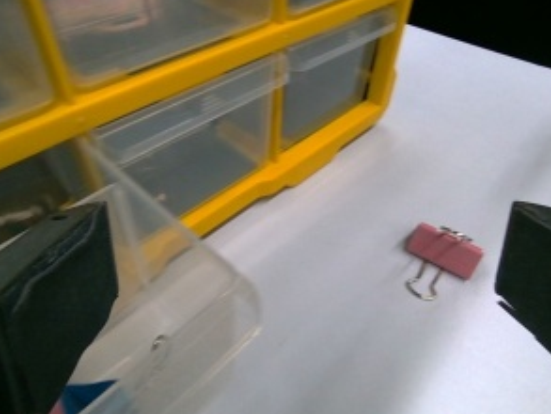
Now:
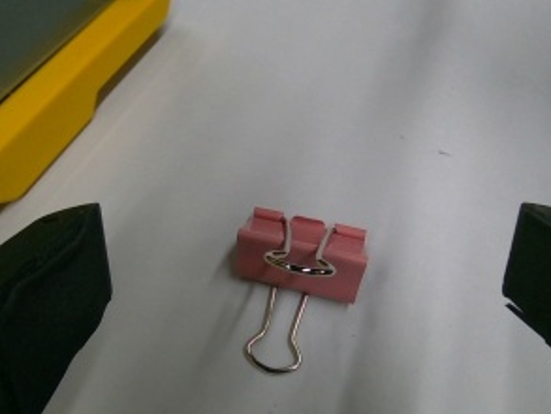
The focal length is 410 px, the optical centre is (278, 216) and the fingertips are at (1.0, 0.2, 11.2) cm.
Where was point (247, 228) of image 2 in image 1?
[418, 227]
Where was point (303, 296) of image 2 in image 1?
[441, 270]
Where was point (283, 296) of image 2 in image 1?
[430, 266]
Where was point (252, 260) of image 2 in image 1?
[420, 242]
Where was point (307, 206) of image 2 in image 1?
[450, 229]
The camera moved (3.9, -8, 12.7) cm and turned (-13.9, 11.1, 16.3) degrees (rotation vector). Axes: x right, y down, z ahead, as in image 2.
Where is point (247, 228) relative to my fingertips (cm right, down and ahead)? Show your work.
Match in image 1: (418, 227)
Lens distortion: small
Corrected for the turn = (418, 227) rotated by (13.9, -11.1, -16.3) degrees = (321, 100)
Parallax in y = 100 − 228 = -128 px
Pixels from centre = 100 − 216 = -116 px
Depth = (focal length × move down − pixels from centre × move ahead) / parallax = (410 × (-8) − (-116) × 12.7) / (-128) = (-3280 − (-1473.2)) / (-128) = -1806.8 / (-128) = 14.1 cm
Right of the camera = (x − centre x) × depth / focal length = (247 − 278) × 14.1 / 410 = -1.1 cm
Down from the camera = (y − centre y) × depth / focal length = (228 − 216) × 14.1 / 410 = 0.4 cm
From the fingertips = (right, down, depth) − fingertips = (-1.1, 0.4, 14.1) − (1.0, 0.2, 11.2) = (-2.1, 0.2, 2.9) cm
Would closing now pinch that exact spot? no
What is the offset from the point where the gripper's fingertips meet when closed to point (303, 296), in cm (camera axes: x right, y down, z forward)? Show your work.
Match in image 1: (441, 270)
Lens distortion: small
Corrected for the turn = (441, 270) rotated by (13.9, -11.1, -16.3) degrees = (351, 136)
Parallax in y = 136 − 296 = -160 px
Pixels from centre = 136 − 216 = -80 px
Depth = (focal length × move down − pixels from centre × move ahead) / parallax = (410 × (-8) − (-80) × 12.7) / (-160) = (-3280 − (-1016)) / (-160) = -2264 / (-160) = 14.2 cm
Right of the camera = (x − centre x) × depth / focal length = (303 − 278) × 14.2 / 410 = 0.9 cm
Down from the camera = (y − centre y) × depth / focal length = (296 − 216) × 14.2 / 410 = 2.8 cm
From the fingertips = (right, down, depth) − fingertips = (0.9, 2.8, 14.2) − (1.0, 0.2, 11.2) = (-0.1, 2.6, 3.0) cm
Would closing now pinch that exact spot? no
